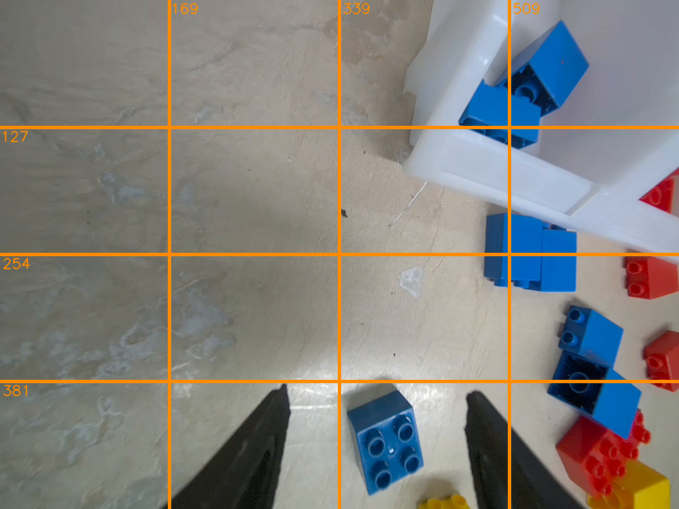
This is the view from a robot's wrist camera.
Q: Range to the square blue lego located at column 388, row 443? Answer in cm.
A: 14.2 cm
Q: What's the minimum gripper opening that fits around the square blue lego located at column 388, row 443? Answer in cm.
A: 3.0 cm
